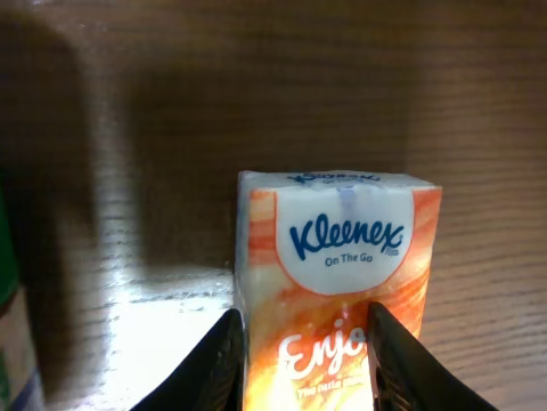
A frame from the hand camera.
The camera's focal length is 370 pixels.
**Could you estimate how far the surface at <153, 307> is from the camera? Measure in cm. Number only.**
11.2

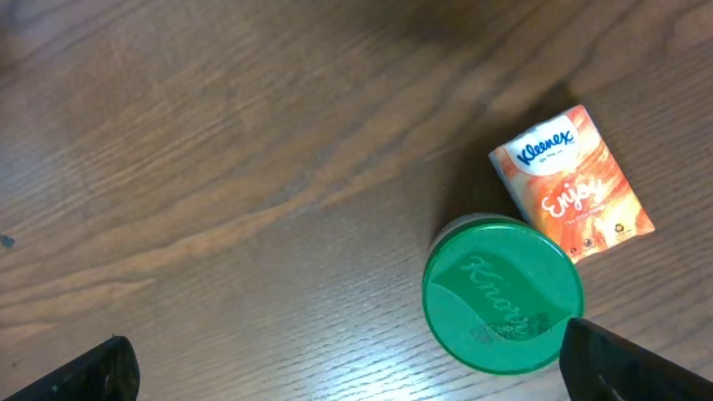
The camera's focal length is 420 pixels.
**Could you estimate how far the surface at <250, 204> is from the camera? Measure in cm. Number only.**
29.2

